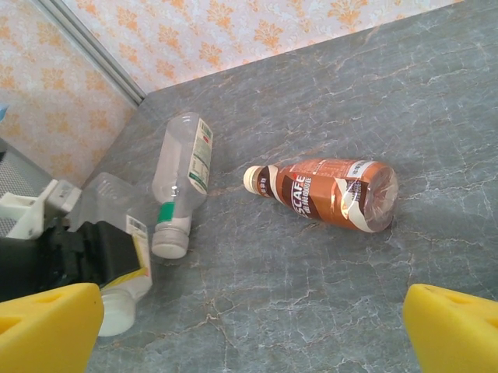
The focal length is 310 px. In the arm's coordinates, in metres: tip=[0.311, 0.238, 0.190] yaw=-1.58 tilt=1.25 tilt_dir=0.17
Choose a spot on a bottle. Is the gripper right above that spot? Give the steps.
Bottle: at (182, 171)
Where the gripper would land: below the image
Gap right in the image ≈ -0.158 m
Gap up in the image ≈ 0.229 m
Image right, in the arm's axes = (cos(yaw), sin(yaw)) = (cos(-1.58), sin(-1.58)) = (-0.009, -1.000)
Image up, in the arm's axes = (-sin(yaw), cos(yaw)) = (1.000, -0.009)
Move = gap right · image right + gap up · image up = -0.158 · (-0.009, -1.000) + 0.229 · (1.000, -0.009) = (0.230, 0.156) m
Target = tip + move = (0.311, 0.238) + (0.230, 0.156) = (0.541, 0.394) m
Distance to move = √(0.230² + 0.156²) = 0.278 m
Lined up (within 0.02 m)? 0.278 ≥ 0.02, so no
